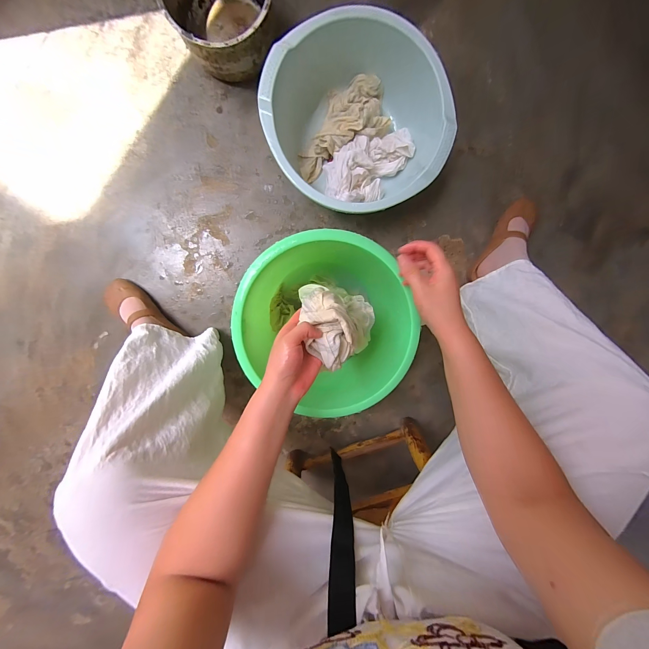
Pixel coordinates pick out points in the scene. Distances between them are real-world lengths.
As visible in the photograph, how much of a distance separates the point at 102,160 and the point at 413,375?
96.1cm

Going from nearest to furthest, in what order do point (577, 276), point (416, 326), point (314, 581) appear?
point (314, 581), point (416, 326), point (577, 276)

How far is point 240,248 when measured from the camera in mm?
715

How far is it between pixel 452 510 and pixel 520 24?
1005mm

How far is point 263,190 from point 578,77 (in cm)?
78.7

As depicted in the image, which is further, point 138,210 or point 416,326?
point 138,210

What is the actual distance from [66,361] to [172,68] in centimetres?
75.7

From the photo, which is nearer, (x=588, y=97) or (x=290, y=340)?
(x=290, y=340)

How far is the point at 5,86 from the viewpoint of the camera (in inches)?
25.37

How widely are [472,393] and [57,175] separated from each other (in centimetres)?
99.8

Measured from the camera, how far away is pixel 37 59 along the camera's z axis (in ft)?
2.093

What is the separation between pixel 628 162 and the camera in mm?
691

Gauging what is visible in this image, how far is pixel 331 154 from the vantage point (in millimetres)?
647

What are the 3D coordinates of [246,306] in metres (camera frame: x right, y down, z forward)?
(-0.128, -0.030, 0.462)

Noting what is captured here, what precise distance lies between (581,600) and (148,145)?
0.993 meters

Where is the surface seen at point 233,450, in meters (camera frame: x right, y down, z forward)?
(-0.106, 0.147, 0.330)

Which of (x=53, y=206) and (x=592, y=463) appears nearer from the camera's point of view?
(x=592, y=463)

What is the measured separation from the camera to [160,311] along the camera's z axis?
0.706m

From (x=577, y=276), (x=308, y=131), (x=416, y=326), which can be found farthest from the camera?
(x=577, y=276)

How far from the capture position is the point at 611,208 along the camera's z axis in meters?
0.712

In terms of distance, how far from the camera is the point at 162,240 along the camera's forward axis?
70.0 centimetres

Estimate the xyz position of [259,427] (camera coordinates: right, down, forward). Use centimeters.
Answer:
(-7.8, 12.4, 34.0)

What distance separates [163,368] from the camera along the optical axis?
560mm
